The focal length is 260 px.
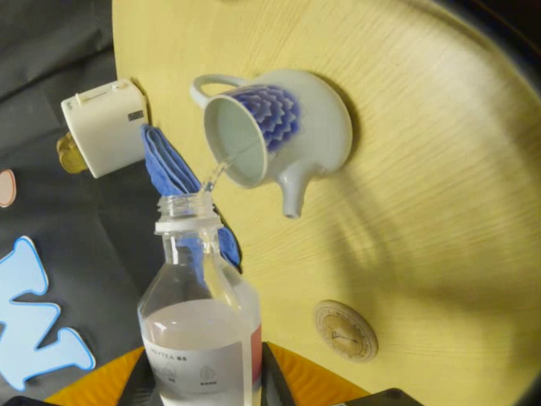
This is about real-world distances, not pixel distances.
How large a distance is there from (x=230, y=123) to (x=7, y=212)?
605mm

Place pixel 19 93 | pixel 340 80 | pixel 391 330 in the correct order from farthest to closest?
1. pixel 19 93
2. pixel 391 330
3. pixel 340 80

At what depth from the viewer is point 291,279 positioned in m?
0.329

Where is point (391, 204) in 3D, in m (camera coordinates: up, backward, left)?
(0.003, -0.167, -0.087)

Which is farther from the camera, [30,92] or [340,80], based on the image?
[30,92]

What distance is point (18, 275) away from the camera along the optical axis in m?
0.338

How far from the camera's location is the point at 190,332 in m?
0.082

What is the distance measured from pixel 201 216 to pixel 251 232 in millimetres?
270

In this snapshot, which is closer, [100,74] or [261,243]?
[261,243]

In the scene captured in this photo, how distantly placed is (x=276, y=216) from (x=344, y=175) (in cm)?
12.8

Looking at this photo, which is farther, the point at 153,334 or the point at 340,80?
the point at 340,80

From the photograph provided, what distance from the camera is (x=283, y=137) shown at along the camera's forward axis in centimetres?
12.9

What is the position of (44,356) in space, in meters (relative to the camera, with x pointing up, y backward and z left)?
(-0.371, -0.284, 0.468)

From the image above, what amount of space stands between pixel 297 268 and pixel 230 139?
0.683ft

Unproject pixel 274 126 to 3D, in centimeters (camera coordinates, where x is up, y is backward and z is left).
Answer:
(4.3, -12.2, -0.4)

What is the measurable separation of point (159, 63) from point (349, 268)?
394mm

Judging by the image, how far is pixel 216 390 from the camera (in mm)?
80

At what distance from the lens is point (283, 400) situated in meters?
0.069

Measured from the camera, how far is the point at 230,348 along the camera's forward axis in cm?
8.4

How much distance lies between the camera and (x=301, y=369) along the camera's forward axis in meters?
0.093

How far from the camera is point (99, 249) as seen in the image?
45.6 cm

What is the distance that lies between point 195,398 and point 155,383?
0.028m

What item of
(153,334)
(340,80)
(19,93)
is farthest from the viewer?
(19,93)
